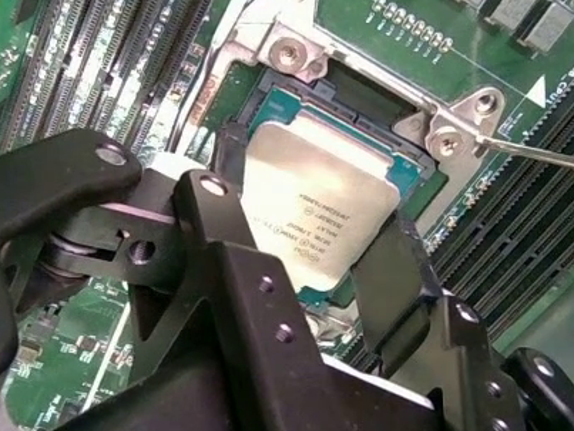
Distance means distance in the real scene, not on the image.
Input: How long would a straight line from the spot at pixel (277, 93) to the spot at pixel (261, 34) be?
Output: 1.4cm.
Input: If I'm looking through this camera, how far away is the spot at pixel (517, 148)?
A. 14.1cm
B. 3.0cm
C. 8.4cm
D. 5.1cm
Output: A
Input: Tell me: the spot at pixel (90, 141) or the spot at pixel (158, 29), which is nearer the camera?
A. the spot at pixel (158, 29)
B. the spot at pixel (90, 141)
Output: B
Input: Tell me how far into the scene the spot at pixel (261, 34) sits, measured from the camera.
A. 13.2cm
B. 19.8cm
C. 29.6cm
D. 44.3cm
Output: A
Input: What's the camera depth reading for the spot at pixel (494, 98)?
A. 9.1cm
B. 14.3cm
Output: B
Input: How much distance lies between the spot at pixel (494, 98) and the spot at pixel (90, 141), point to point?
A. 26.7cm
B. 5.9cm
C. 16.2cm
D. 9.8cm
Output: D
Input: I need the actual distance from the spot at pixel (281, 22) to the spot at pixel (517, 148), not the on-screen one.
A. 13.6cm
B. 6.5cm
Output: B
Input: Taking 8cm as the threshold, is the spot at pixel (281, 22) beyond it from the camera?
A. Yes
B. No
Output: A
